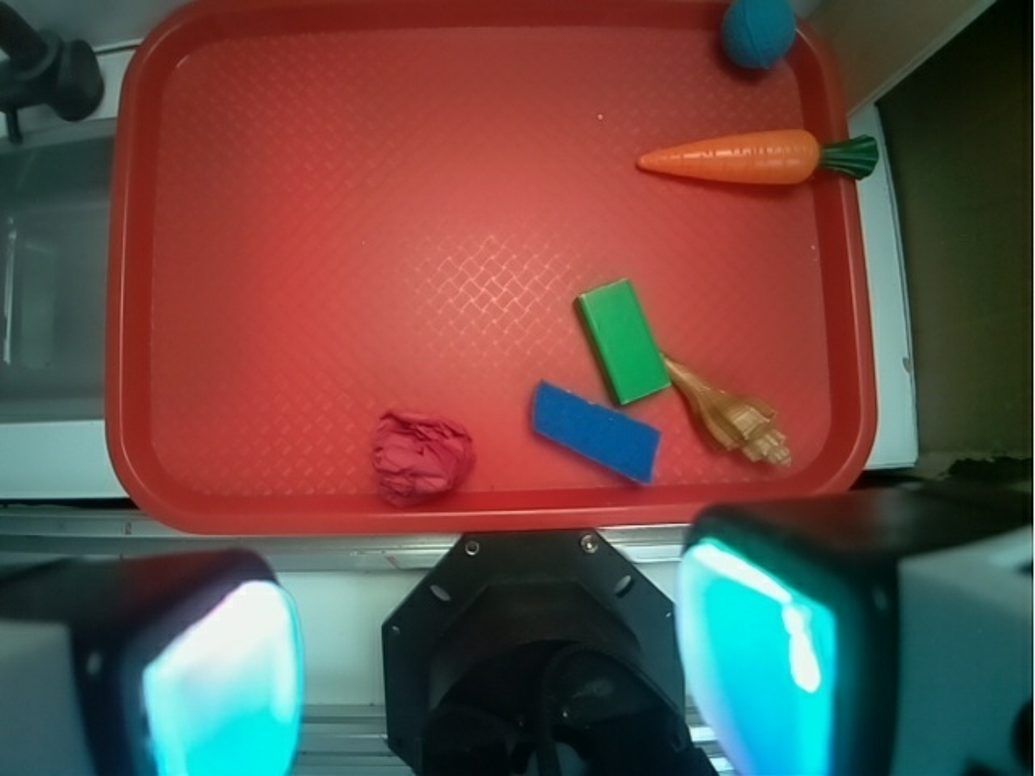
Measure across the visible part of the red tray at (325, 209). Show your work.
Actual size ≈ 41.7 cm
Edges: (110, 267), (864, 267)
Size in the image = 864 - 110 = 754 px
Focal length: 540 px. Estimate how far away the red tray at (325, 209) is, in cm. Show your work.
Depth = focal length × actual size / size in the image = 540 × 41.7 / 754 = 29.9 cm
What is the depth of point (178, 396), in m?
0.291
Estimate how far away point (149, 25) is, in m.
0.299
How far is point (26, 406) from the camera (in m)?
0.293
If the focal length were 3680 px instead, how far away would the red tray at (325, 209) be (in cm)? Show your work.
Depth = focal length × actual size / size in the image = 3680 × 41.7 / 754 = 203.5 cm
